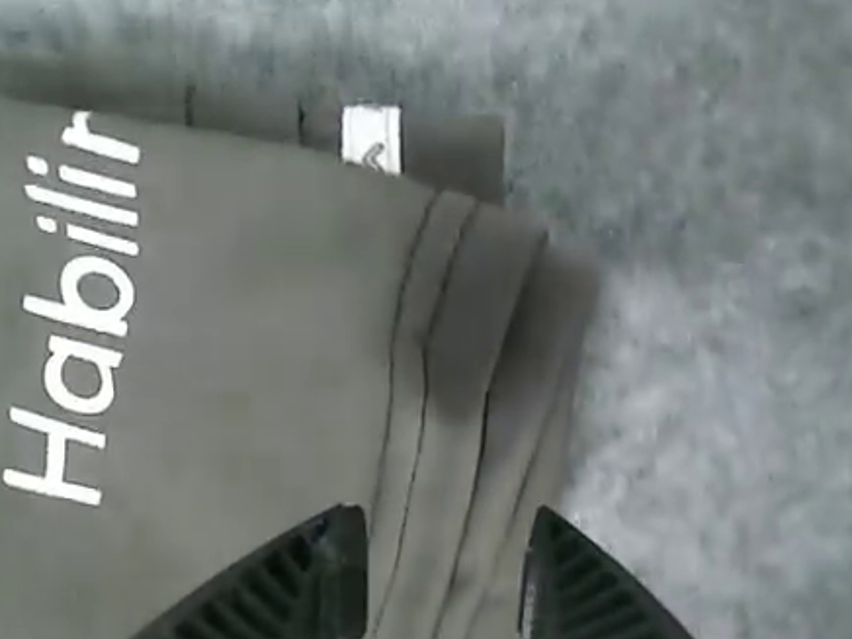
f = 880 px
<question>width of the white tag?</question>
<answer>1.2cm</answer>
